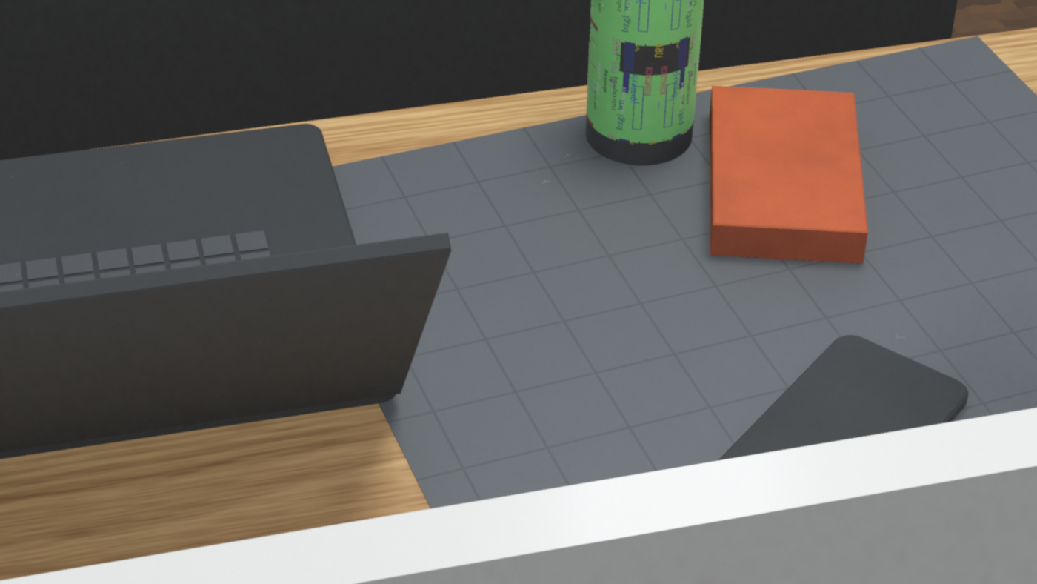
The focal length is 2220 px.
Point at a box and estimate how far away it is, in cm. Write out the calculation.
Position in the image: (786, 176)
Opposite edges: (709, 170), (862, 178)
Span in pixels = √((862 − 709)² + (178 − 170)²) = 153 px
Physical span ≈ 8.7 cm
Distance from the camera = focal length × physical span / span in pixels = 2220 × 8.7 / 153 = 126.2 cm
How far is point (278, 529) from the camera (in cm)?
106.9
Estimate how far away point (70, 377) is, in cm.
99.9
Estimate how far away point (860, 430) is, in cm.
111.9
